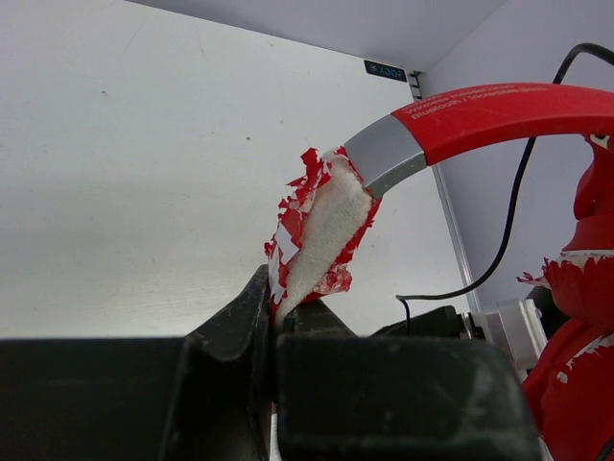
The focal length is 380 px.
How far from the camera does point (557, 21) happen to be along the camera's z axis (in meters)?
0.612

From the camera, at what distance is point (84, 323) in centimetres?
42.2

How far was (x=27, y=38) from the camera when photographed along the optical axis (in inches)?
19.15

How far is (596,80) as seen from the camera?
568 mm

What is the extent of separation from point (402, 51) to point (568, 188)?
41.4cm

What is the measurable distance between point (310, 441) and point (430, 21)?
32.82 inches

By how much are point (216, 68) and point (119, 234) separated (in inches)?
12.27

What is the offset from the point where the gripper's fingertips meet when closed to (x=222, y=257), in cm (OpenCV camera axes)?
(-10.1, 1.6, 36.5)

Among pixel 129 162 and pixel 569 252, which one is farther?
pixel 129 162

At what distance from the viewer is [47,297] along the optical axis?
1.357 ft

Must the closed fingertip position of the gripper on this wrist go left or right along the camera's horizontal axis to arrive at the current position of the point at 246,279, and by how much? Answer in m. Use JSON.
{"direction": "left", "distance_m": 0.069}

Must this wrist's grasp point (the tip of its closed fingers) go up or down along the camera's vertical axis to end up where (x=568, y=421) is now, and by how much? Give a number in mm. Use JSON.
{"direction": "down", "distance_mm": 54}

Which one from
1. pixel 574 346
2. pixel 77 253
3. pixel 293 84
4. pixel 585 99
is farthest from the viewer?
pixel 293 84

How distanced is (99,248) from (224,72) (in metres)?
0.341

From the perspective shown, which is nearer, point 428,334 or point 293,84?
point 428,334

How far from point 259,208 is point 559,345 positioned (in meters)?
0.456

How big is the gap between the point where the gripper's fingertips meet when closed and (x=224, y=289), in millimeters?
371

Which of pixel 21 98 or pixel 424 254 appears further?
pixel 424 254

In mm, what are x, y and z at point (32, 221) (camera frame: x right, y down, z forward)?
(-308, -15, 429)

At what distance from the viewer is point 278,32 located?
26.56 inches

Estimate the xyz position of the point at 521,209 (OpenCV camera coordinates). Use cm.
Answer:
(39.9, -4.4, 67.3)

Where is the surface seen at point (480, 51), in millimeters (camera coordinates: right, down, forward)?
(357, -361, 737)

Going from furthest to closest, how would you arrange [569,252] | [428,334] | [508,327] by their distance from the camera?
[428,334], [508,327], [569,252]

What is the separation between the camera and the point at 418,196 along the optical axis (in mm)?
720

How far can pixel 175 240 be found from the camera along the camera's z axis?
1.619 ft

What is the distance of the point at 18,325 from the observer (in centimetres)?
39.6

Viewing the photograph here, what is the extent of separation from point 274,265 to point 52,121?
50.4 centimetres
